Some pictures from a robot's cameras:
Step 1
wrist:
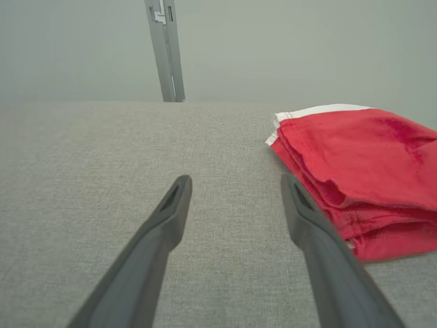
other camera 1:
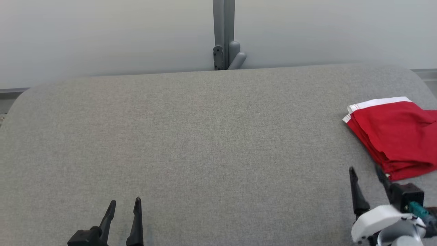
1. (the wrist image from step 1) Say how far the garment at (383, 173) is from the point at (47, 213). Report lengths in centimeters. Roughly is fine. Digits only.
31
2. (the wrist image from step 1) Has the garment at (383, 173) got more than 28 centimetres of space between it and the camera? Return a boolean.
False
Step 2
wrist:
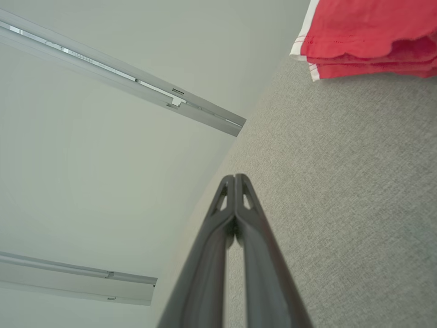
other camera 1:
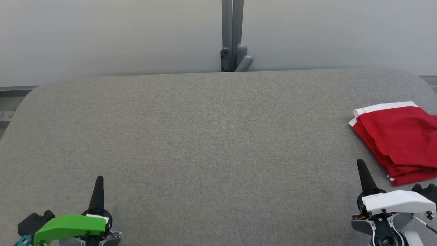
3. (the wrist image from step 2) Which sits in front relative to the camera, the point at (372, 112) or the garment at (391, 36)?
garment at (391, 36)
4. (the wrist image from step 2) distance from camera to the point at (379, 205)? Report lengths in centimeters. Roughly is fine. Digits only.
14
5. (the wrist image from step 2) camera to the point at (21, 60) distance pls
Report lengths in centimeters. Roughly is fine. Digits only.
57
